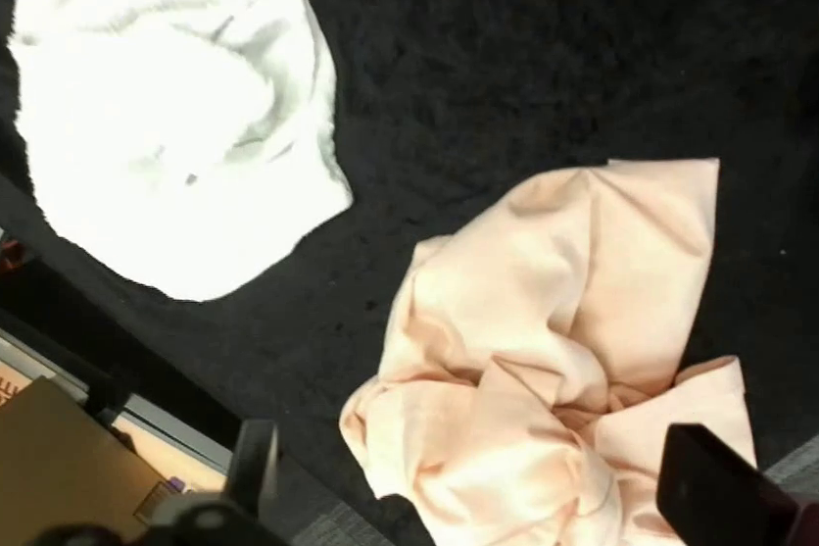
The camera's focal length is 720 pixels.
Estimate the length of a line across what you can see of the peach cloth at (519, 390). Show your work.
True size ≈ 22.4 cm
Edges: (342, 413), (737, 364)
Size in the image = sqrt((737 - 342)^2 + (413 - 364)^2) = 398 px
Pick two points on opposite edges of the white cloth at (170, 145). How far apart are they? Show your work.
True size ≈ 17.0 cm
Edges: (26, 145), (332, 145)
Size in the image = 332 - 26 = 306 px
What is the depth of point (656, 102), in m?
0.36
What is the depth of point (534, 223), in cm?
34.8
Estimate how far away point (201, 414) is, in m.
1.01
